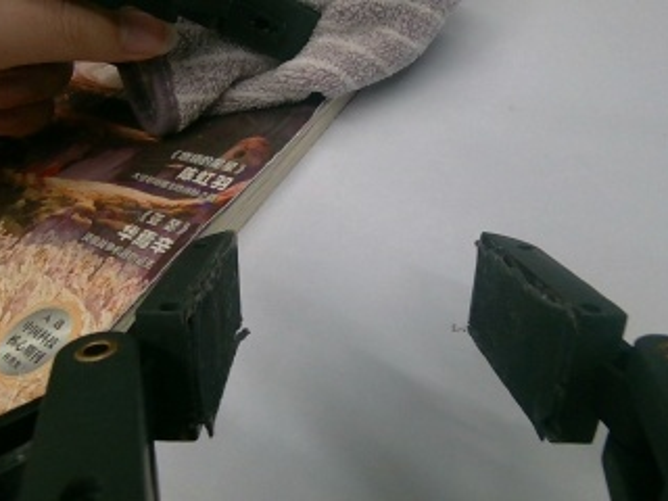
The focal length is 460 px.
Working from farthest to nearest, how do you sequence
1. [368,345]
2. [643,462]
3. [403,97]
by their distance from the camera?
1. [403,97]
2. [368,345]
3. [643,462]

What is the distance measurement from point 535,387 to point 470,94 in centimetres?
16.1

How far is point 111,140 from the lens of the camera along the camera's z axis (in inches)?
7.87

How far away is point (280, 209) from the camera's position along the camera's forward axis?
0.557 ft

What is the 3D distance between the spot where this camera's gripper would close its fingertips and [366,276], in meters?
0.03

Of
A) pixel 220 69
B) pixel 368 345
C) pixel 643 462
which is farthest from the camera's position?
pixel 220 69

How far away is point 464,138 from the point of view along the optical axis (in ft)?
0.61

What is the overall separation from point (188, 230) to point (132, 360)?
9.5cm

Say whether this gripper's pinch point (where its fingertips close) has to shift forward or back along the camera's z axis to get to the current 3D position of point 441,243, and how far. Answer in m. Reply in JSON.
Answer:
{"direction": "forward", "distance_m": 0.040}

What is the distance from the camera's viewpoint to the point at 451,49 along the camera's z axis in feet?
0.77

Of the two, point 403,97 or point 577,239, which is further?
point 403,97

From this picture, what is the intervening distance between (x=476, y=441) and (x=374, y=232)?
74 mm

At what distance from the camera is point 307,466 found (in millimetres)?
111

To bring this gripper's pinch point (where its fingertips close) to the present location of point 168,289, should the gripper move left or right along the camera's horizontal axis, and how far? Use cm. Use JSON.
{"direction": "left", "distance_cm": 3.3}

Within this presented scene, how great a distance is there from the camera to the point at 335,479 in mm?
108

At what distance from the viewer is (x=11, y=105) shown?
17.6 centimetres

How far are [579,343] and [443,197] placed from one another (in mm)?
103

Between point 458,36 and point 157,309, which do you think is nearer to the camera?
point 157,309

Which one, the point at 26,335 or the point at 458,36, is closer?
the point at 26,335

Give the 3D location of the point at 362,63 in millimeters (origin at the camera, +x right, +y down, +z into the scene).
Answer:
(12, -78, 190)

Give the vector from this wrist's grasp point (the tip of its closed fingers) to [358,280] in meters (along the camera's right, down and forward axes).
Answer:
(0.003, 0.003, 0.033)

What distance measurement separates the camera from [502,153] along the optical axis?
17.9cm

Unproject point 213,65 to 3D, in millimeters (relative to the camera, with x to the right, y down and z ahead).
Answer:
(-50, -76, 185)

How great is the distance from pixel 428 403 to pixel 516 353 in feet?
0.14

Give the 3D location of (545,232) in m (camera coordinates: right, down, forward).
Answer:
(0.069, -0.006, 0.151)

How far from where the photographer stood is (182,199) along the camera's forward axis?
16.5cm

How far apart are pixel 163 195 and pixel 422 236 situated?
3.78 inches
